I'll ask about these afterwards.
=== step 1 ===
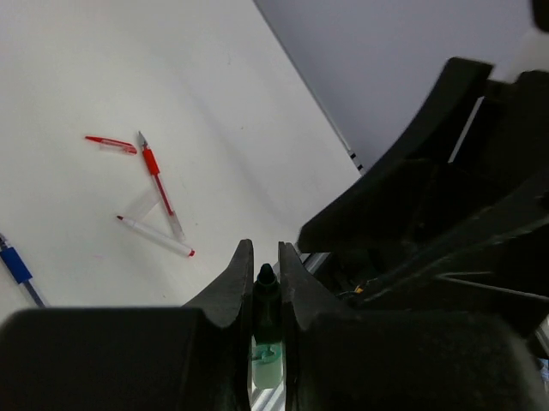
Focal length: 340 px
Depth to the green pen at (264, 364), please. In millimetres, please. 130mm
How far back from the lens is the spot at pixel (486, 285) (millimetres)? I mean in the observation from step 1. 132mm
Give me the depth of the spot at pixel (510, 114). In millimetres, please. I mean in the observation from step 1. 150mm
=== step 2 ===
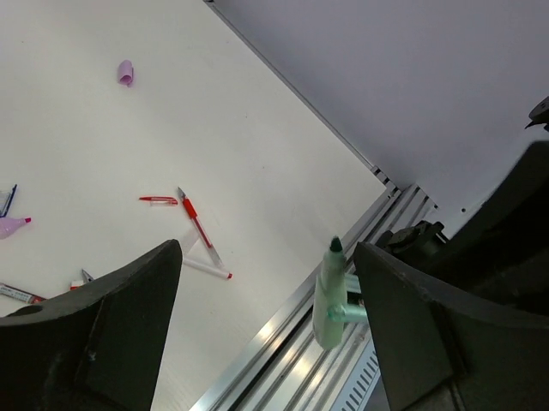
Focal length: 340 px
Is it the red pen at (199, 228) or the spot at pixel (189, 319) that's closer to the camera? The spot at pixel (189, 319)
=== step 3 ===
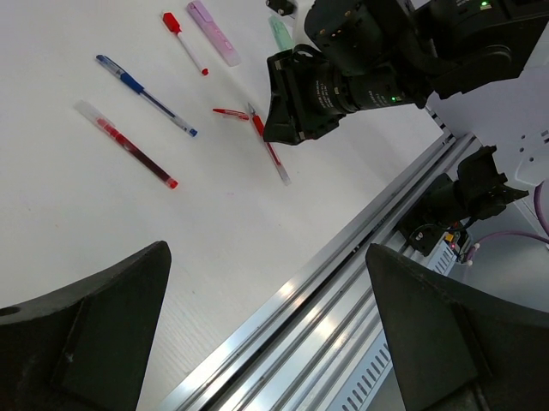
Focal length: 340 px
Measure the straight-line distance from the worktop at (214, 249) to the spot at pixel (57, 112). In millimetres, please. 228mm
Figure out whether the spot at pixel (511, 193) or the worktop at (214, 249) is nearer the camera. The worktop at (214, 249)
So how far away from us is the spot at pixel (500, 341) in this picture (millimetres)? 65mm
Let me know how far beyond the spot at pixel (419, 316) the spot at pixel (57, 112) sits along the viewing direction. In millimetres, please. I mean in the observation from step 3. 261mm
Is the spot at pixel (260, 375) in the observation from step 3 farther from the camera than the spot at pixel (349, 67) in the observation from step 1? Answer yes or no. No
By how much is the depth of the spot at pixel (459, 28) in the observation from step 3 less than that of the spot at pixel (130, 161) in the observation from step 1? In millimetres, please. 119mm
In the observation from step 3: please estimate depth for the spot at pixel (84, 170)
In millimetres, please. 351mm
